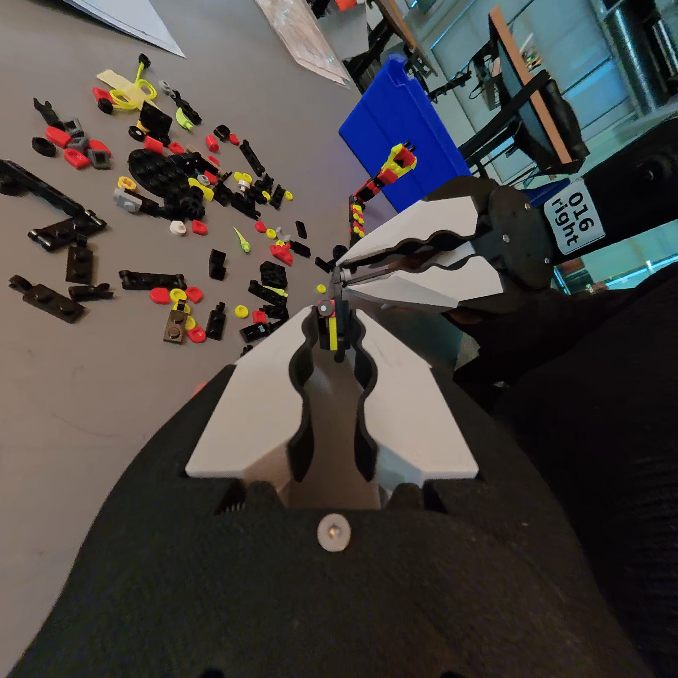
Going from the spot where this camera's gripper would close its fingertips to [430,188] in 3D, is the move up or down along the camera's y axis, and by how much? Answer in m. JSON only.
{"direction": "up", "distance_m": 0.213}

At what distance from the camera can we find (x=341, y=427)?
201 mm

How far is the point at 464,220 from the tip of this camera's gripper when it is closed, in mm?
97

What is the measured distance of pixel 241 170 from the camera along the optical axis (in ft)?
0.754

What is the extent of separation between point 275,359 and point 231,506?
0.047 metres

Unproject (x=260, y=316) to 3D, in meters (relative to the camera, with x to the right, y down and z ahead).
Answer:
(-0.051, -0.015, 0.183)

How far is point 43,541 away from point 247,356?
0.086 m

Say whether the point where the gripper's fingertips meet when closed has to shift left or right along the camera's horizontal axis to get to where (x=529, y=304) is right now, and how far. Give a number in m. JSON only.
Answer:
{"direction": "right", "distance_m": 0.206}

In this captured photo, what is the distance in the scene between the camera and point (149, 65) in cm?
19.8

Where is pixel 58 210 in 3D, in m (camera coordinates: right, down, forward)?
(-0.126, -0.058, 0.128)

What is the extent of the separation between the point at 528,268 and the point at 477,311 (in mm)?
53

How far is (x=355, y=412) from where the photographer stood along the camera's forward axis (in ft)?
0.714

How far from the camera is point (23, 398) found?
0.325 ft

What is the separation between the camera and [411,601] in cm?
4.3

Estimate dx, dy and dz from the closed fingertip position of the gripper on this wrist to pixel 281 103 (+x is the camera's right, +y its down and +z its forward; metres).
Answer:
(-0.066, -0.254, 0.172)

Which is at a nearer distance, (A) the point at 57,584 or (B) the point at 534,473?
(B) the point at 534,473

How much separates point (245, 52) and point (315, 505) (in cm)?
44.4

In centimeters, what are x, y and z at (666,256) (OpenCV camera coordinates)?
(541.5, -136.5, 470.8)

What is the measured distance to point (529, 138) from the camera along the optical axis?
5.602ft

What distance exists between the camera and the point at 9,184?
116mm

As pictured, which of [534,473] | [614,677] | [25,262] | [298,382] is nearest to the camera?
[614,677]

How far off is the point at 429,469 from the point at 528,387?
238 mm

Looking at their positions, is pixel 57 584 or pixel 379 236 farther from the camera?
pixel 379 236

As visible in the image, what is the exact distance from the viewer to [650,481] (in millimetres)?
141

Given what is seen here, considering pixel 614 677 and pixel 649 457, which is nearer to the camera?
pixel 614 677

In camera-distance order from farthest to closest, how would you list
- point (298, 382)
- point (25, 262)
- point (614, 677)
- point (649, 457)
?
1. point (649, 457)
2. point (25, 262)
3. point (298, 382)
4. point (614, 677)
